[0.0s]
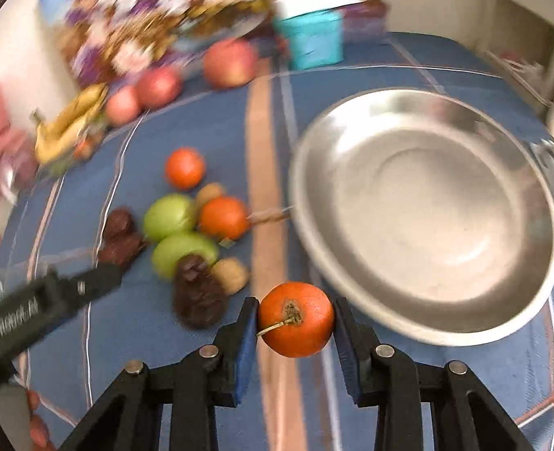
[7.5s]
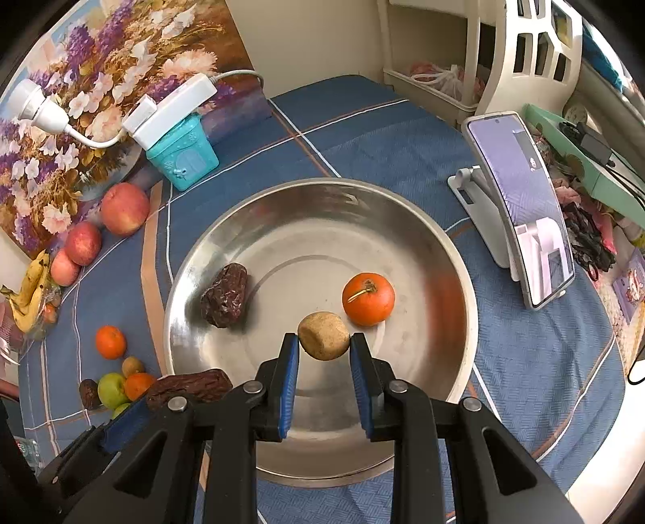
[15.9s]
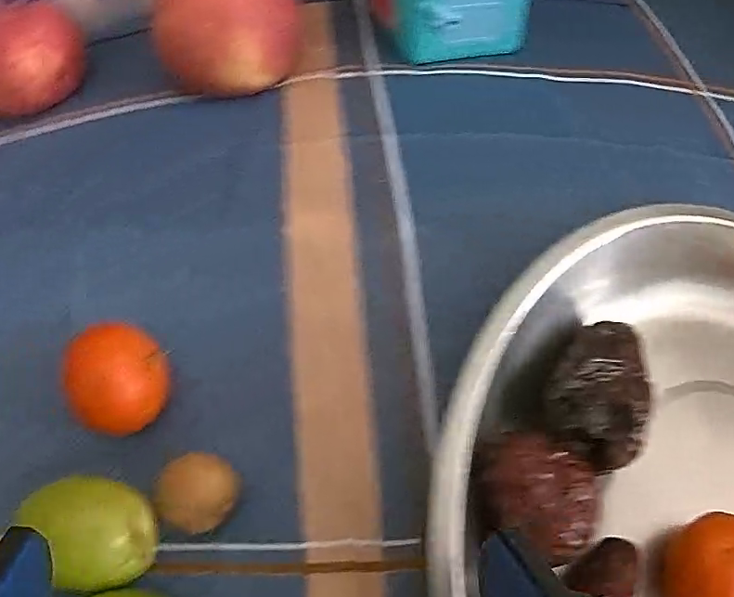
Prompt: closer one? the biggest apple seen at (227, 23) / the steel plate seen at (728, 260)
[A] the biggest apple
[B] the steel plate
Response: B

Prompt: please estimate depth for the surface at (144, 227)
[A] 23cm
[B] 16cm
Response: A

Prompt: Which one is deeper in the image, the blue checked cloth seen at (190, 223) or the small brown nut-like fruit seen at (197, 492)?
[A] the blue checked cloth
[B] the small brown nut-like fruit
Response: A

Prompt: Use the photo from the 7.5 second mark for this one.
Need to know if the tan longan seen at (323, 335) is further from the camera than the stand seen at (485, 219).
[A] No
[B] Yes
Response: A

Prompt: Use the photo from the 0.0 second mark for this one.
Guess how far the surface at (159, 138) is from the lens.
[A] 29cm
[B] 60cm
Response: A

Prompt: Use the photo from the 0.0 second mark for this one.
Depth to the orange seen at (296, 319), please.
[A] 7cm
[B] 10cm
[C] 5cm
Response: B

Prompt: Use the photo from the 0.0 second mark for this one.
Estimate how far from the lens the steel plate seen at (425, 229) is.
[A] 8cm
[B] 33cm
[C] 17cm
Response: C

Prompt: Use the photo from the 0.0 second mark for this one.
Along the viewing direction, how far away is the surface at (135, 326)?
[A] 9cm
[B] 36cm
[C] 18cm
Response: C

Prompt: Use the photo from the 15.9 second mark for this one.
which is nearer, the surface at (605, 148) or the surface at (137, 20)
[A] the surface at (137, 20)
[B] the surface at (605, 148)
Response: B

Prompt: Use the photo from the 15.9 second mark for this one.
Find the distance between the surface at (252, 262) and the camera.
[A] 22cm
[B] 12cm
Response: A

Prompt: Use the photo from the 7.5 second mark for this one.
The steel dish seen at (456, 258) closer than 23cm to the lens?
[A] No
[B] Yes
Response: B

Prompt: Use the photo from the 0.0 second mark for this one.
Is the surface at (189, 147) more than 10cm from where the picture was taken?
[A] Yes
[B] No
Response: A

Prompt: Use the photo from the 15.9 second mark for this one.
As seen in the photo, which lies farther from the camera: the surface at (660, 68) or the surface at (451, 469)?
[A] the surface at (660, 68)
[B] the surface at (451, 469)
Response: A

